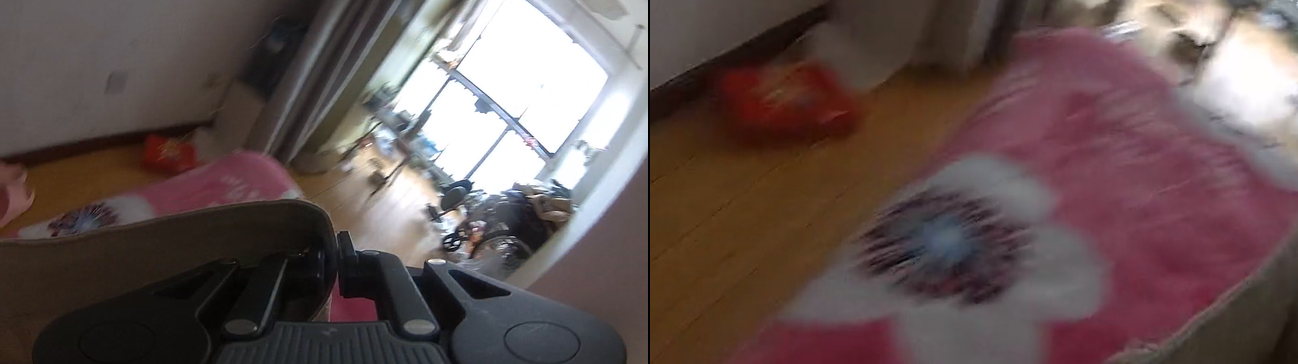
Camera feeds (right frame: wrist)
The longest visible dimension of the red bag at (786,102) is 27.1 centimetres.
Seen from the camera, the red bag at (786,102) lies at a depth of 131.1 centimetres.
The distance from the camera to the pink floral bed at (972,276) is 44.7 centimetres.
